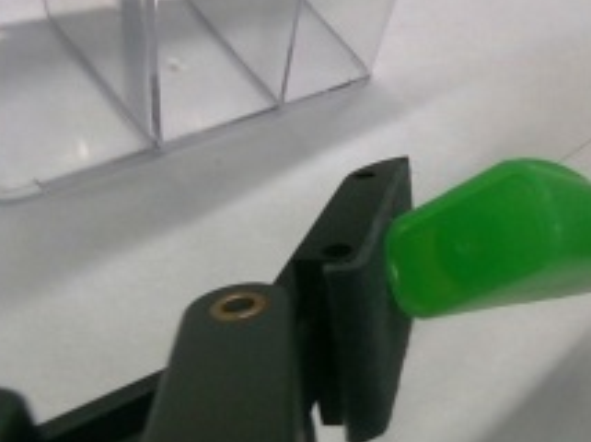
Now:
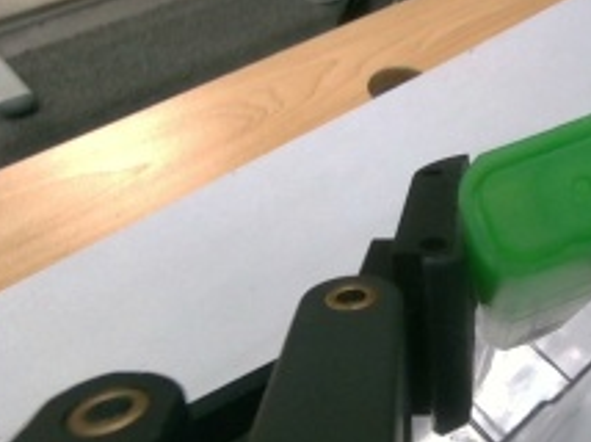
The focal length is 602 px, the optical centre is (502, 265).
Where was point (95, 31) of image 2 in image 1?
out of view
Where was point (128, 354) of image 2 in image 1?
out of view
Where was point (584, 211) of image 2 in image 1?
moved
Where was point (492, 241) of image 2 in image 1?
moved
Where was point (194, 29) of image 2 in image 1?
out of view
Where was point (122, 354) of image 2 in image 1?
out of view
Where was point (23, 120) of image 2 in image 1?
out of view
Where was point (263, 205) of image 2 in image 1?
out of view
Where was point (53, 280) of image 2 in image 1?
out of view
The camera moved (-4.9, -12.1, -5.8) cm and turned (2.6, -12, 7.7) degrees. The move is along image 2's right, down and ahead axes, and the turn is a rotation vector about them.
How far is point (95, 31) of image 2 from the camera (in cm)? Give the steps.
Match in image 1: out of view, so can't triangulate
Depth by eye ≈ 128.8 cm
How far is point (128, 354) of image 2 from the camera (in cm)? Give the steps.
Match in image 1: out of view, so can't triangulate
Depth by eye ≈ 26.9 cm
